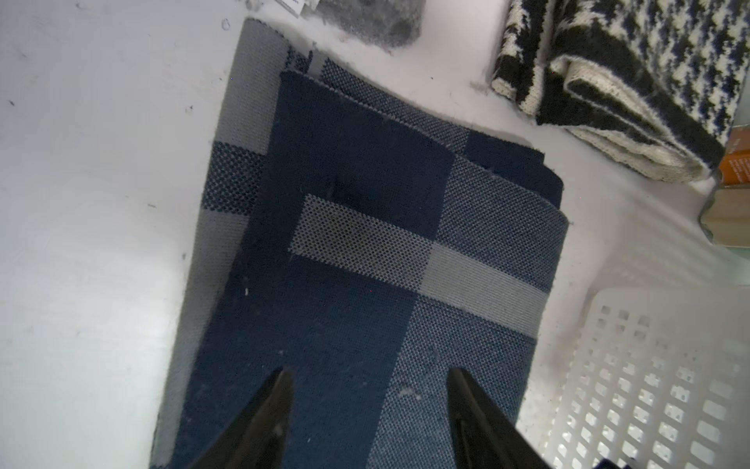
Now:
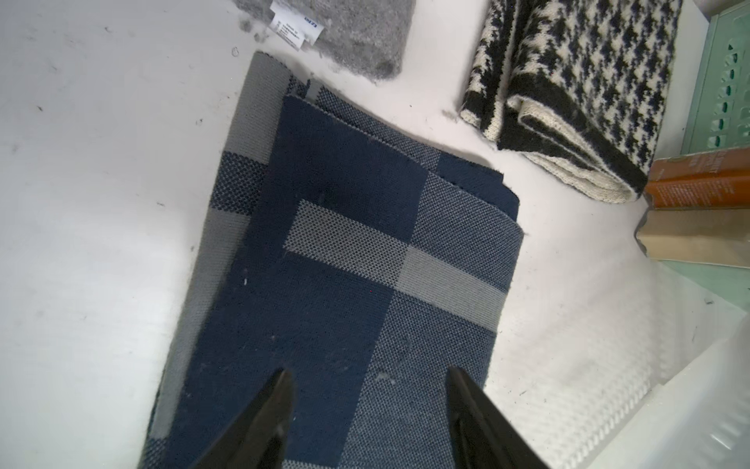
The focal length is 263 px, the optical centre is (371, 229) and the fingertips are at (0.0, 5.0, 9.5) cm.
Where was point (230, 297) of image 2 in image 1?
[230, 309]
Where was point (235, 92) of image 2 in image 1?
[224, 70]
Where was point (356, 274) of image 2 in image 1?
[374, 278]
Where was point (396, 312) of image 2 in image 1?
[420, 319]
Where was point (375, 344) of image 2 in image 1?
[397, 356]
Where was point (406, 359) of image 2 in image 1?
[432, 372]
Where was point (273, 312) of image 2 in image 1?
[280, 324]
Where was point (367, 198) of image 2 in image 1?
[384, 189]
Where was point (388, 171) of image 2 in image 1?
[408, 156]
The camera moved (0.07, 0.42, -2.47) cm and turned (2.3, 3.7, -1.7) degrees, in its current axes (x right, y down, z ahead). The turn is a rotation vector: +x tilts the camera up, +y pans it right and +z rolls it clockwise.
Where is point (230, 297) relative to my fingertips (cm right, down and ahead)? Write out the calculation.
In image 1: (230, 309)
Lens distortion: small
Without the rotation = (230, 309) rotated by (-2.3, -3.7, 1.7) degrees = (203, 319)
Parallax in x = 203 - 230 = -27 px
Pixels from centre = 203 - 371 = -168 px
Depth = (focal length · move right - pixels from centre · move ahead) / parallax = (263 · 0.07 - (-168) · (-2.47)) / (-27) = (18.41 - 414.96) / (-27) = -396.55 / (-27) = 14.7 cm
Right of the camera ≈ -7.9 cm
Down from the camera ≈ 3.6 cm
Offset = (right, down, depth) - fingertips = (-7.9, 3.6, 14.7) - (0.0, 5.0, 9.5) = (-7.9, -1.4, 5.2) cm
If I closed now, would that point be between the fingertips? no
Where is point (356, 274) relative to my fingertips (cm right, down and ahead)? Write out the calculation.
In image 1: (374, 278)
Lens distortion: small
Without the rotation = (374, 278) rotated by (-2.3, -3.7, 1.7) degrees = (355, 289)
Parallax in y = 289 - 274 = 15 px
Pixels from centre = 289 - 229 = 60 px
Depth = (focal length · move down - pixels from centre · move ahead) / parallax = (263 · 0.42 - 60 · (-2.47)) / 15 = (110.46 - (-148.2)) / 15 = 258.66 / 15 = 17.2 cm
Right of the camera ≈ -0.9 cm
Down from the camera ≈ 2.8 cm
Offset = (right, down, depth) - fingertips = (-0.9, 2.8, 17.2) - (0.0, 5.0, 9.5) = (-0.9, -2.2, 7.7) cm
If I closed now, would that point be between the fingertips? no
